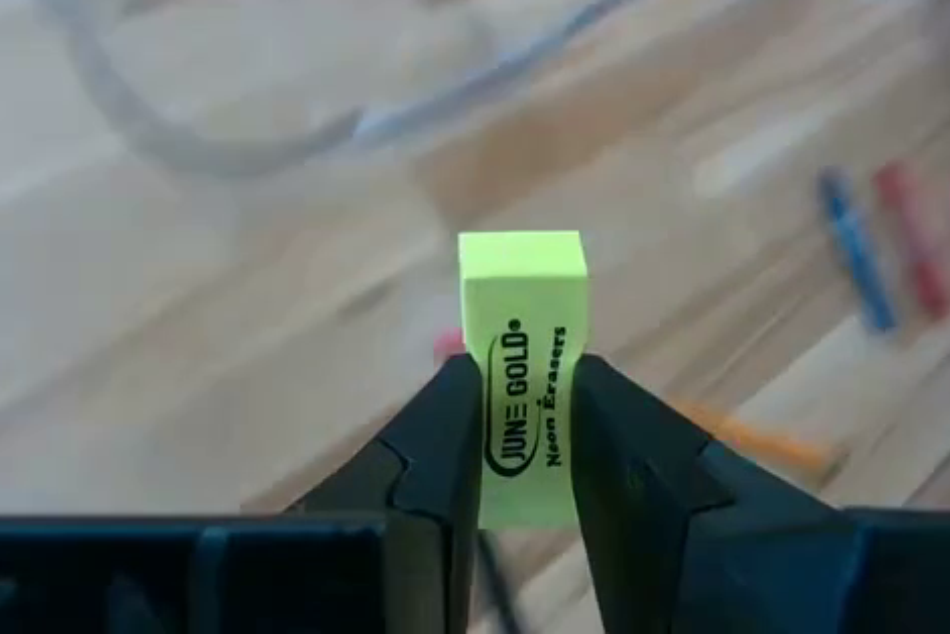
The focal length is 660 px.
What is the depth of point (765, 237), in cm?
32.4
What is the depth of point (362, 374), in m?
0.255
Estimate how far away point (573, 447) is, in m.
0.092
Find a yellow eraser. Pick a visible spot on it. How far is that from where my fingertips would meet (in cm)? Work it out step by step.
Where the fingertips would meet: pixel (531, 390), depth ≈ 11.0 cm
Yellow eraser: pixel (525, 340), depth ≈ 9.8 cm
Ahead = object depth − fingertip depth = 9.8 − 11.0 = -1.2 cm
Right of the fingertips ≈ -0.2 cm
Down from the fingertips ≈ -1.0 cm
Straight-line distance = √(ahead² + right² + down²) = √((-1.2)² + (-0.2)² + (-1.0)²) = 1.6 cm
